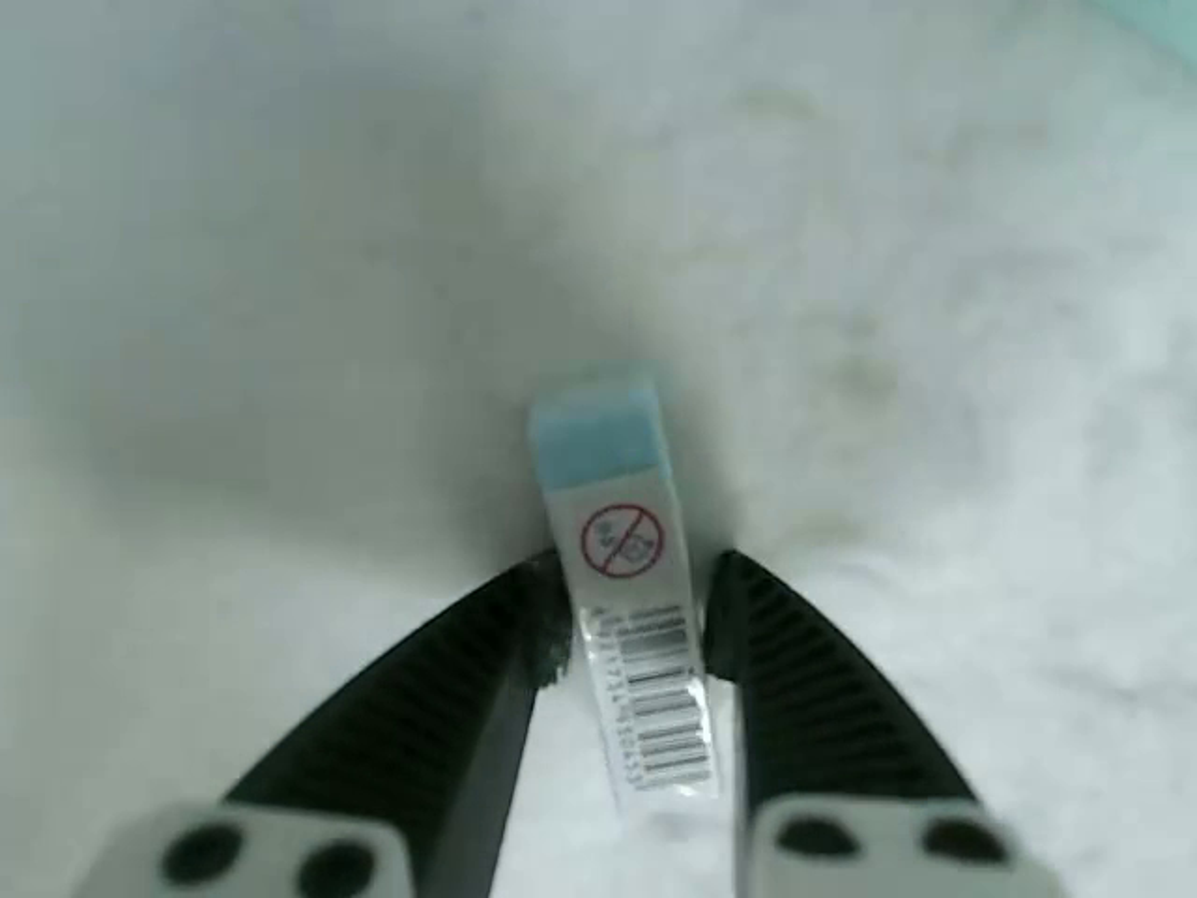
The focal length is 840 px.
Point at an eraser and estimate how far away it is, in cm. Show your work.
Location: (595, 434)
Opposite edges: (587, 386), (667, 794)
Size in the image = sqrt((667 - 587)**2 + (794 - 386)**2) = 416 px
Real size ~ 6.8 cm
Depth = focal length * real size / size in the image = 840 * 6.8 / 416 = 13.7 cm
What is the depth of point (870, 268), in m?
0.13
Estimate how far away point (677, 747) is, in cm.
13.5
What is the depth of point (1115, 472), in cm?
13.9
